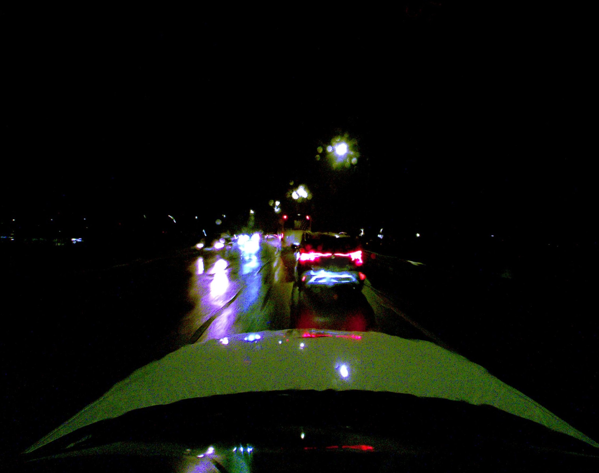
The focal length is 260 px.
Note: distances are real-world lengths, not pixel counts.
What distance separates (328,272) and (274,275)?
12.4 feet

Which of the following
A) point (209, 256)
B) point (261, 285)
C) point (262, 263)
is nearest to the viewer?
point (261, 285)

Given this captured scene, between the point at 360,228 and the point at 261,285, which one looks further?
the point at 261,285

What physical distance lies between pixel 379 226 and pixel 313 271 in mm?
19771

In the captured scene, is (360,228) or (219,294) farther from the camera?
(219,294)

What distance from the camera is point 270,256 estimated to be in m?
16.9

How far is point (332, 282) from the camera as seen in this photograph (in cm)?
573

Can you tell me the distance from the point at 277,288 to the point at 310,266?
6.41ft

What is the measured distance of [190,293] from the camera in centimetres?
663

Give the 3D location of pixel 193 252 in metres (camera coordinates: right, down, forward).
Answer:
(-7.85, 1.21, 19.49)

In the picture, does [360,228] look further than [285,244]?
No

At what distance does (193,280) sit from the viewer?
848cm

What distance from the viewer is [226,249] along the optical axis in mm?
19081

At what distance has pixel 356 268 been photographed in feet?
19.3

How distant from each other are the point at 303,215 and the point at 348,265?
15.4 m

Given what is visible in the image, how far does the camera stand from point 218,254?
18429mm

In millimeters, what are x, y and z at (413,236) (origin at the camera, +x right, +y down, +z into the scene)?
(9283, 41, 20983)

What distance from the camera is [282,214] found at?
21.1 m

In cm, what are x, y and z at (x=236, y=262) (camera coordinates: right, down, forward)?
(-322, 131, 1338)

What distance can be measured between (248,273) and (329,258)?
488 cm

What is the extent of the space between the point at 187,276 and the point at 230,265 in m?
3.15

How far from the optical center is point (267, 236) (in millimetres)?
54931

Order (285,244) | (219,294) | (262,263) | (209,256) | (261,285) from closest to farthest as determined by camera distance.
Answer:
(219,294) < (261,285) < (262,263) < (209,256) < (285,244)
